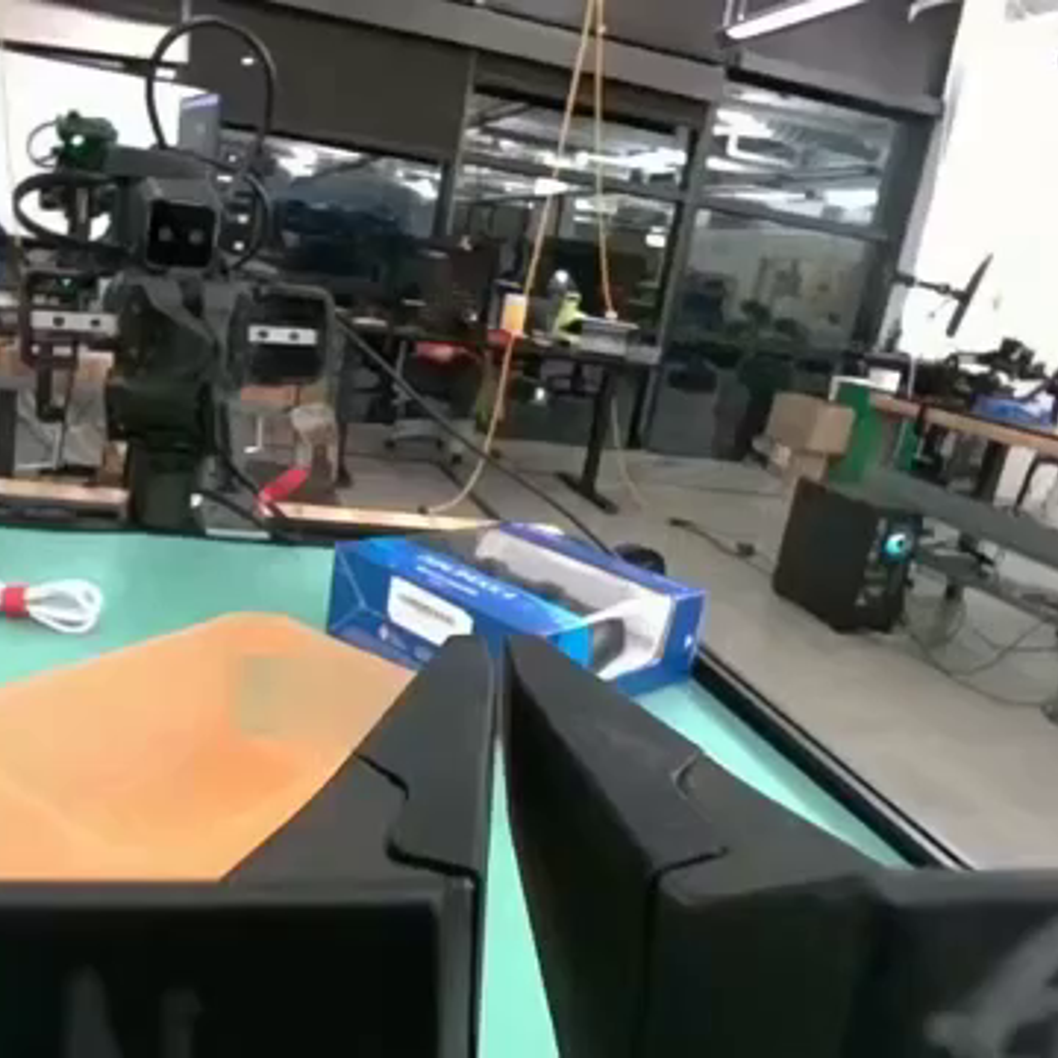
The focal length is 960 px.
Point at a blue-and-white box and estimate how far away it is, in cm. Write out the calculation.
Pixel: (492, 583)
Opposite edges: (332, 579), (697, 623)
Apparent size = sqrt((697 - 332)^2 + (623 - 579)^2) = 368 px
Actual size: about 24.0 cm
Distance = focal length * actual size / apparent size = 960 * 24.0 / 368 = 62.6 cm
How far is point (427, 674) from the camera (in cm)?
9.3
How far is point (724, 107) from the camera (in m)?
4.64
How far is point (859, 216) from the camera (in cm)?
497.9
